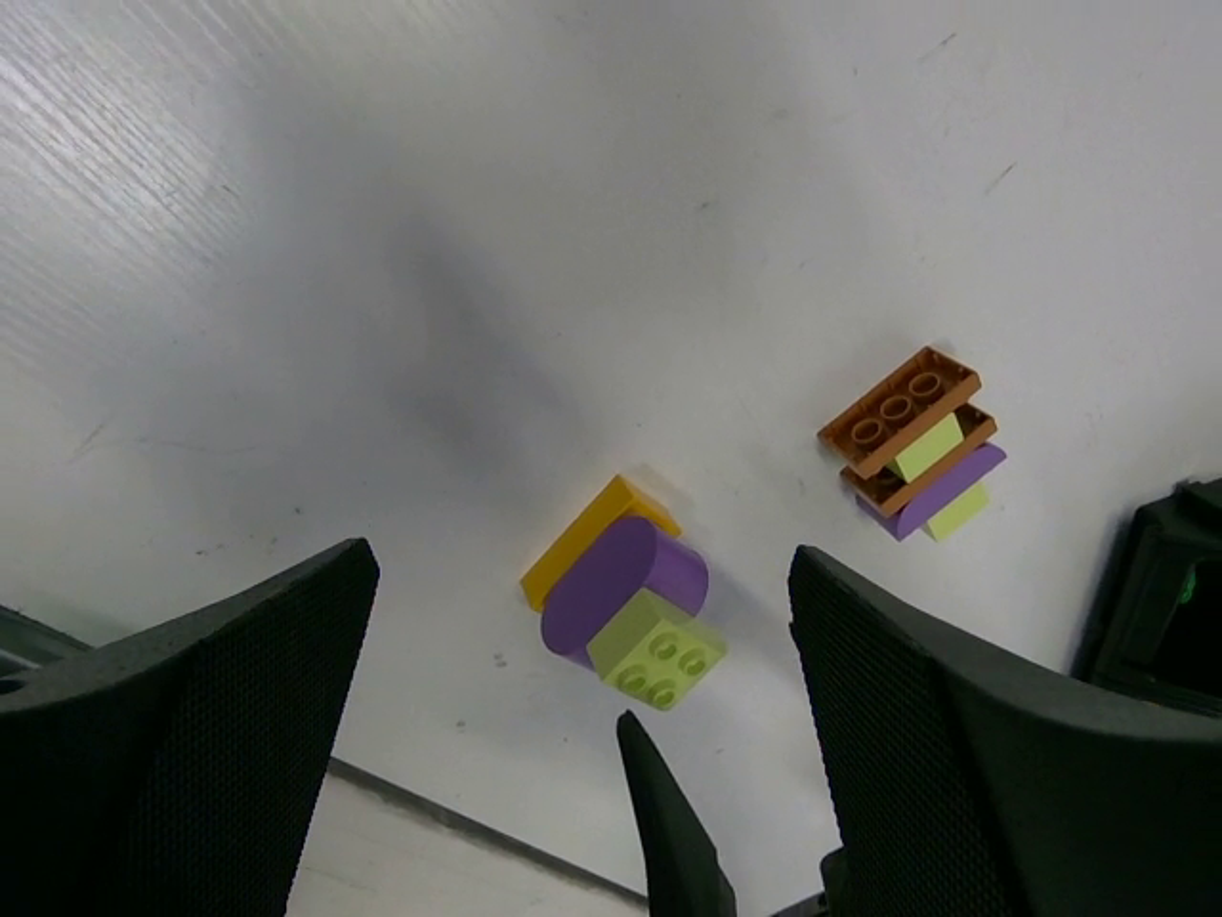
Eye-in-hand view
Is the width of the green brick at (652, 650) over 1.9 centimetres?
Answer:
Yes.
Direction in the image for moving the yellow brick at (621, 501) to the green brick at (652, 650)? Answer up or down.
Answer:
Down.
